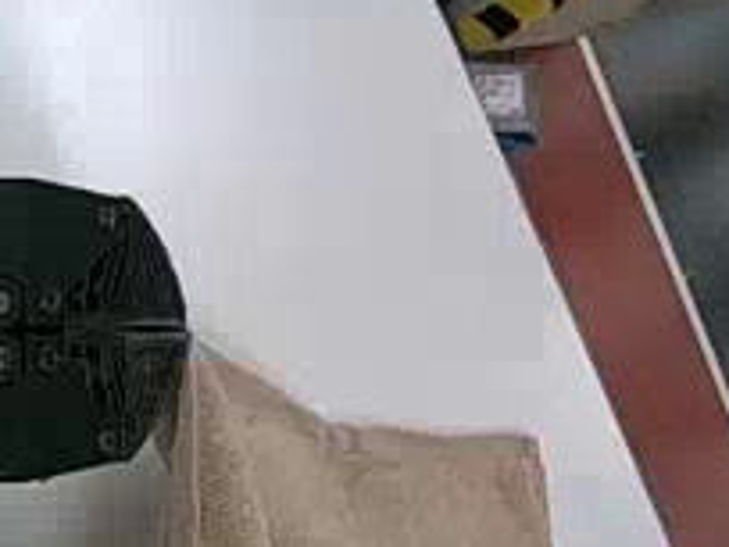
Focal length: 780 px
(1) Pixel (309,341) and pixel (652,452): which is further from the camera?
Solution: pixel (652,452)
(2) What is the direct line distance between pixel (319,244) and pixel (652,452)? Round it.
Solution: 223 cm
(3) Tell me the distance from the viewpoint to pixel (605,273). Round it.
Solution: 247 cm
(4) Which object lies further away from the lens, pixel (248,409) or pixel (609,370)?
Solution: pixel (609,370)
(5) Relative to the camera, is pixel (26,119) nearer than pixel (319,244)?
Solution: yes
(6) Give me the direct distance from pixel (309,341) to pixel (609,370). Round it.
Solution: 209 cm
